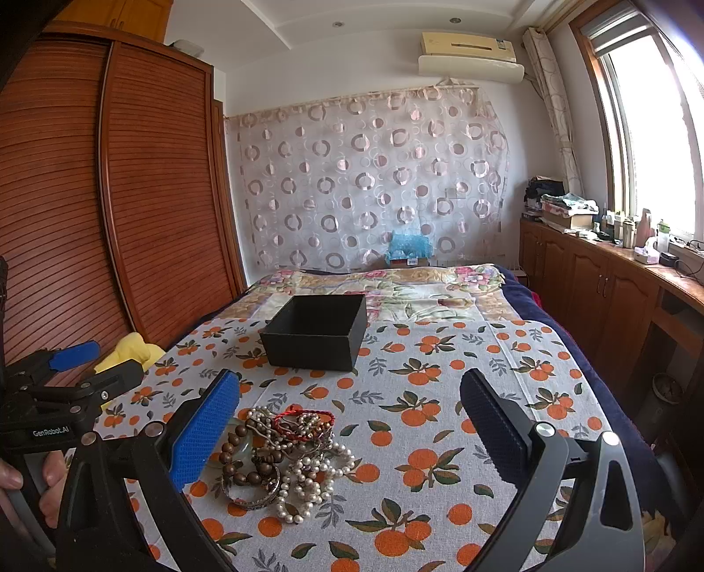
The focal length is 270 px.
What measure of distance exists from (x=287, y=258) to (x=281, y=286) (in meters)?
0.94

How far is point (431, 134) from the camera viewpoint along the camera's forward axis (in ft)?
5.80

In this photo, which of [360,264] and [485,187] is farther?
[360,264]

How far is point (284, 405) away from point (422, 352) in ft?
0.66

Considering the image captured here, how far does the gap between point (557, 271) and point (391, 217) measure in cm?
134.2

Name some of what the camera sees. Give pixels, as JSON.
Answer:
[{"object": "slatted wooden wardrobe", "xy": [110, 185]}, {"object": "red cord bracelet", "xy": [304, 417]}]

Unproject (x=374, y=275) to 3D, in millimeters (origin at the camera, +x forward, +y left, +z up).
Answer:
(1524, -132, 120)

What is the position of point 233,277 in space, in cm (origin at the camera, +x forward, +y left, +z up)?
(146.1, 67.7, 11.2)

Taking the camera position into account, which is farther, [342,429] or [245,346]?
[245,346]

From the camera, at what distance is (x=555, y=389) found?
24.7 centimetres

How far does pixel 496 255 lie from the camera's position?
201.6 cm

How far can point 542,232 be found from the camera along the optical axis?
1552 millimetres

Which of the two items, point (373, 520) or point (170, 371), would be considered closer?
point (373, 520)

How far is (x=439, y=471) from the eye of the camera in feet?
0.65

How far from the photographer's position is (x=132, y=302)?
0.75 meters

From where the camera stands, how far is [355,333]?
36.0 centimetres

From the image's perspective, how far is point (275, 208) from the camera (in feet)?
7.17

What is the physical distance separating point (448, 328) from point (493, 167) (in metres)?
1.98
